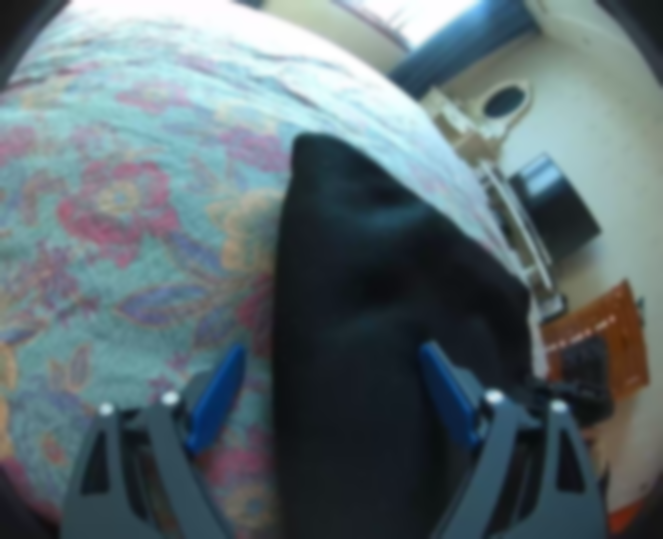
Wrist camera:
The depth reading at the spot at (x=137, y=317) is 0.085 metres.
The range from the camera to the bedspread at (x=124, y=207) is 0.096 metres.
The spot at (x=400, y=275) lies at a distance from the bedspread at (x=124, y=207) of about 0.156 metres.
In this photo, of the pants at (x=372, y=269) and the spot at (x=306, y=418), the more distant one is the pants at (x=372, y=269).
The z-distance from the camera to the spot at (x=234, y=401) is 0.095 metres.
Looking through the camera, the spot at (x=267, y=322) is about 0.124 metres away.
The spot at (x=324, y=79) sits 0.418 metres from the camera.
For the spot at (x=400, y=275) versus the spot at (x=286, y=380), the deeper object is the spot at (x=400, y=275).
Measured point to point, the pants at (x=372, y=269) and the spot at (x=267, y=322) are 0.060 metres apart.
